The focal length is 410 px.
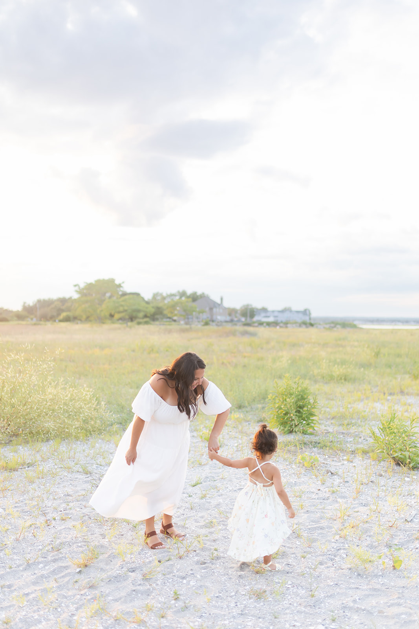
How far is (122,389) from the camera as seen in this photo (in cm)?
938

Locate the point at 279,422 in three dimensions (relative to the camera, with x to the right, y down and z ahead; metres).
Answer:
(1.17, 1.80, 6.88)

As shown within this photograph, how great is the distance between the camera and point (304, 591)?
2.85 m

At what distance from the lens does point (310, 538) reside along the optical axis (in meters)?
3.57

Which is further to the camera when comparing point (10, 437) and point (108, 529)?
point (10, 437)

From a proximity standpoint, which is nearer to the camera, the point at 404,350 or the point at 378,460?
the point at 378,460

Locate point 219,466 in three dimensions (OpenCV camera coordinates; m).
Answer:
(0.13, 2.05, 5.56)

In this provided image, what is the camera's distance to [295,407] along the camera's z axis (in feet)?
22.3

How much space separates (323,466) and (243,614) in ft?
10.1

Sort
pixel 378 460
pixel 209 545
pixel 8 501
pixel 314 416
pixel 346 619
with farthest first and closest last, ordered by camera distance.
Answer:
pixel 314 416, pixel 378 460, pixel 8 501, pixel 209 545, pixel 346 619

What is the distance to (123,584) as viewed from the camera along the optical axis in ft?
9.53

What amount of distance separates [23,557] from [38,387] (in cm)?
422

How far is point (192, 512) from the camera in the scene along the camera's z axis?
413cm

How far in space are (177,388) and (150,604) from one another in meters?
1.42

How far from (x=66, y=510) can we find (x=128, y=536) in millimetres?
855

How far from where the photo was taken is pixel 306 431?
22.0ft

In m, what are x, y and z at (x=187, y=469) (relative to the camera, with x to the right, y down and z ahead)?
(-0.29, 2.06, 5.48)

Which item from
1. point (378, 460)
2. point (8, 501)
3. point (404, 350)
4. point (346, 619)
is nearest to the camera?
point (346, 619)

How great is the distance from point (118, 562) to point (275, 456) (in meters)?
3.08

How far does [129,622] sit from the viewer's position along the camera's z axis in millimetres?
2523

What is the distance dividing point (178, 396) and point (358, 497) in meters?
2.57

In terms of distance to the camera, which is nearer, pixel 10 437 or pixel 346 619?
pixel 346 619

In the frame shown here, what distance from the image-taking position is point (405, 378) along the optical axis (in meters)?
11.9
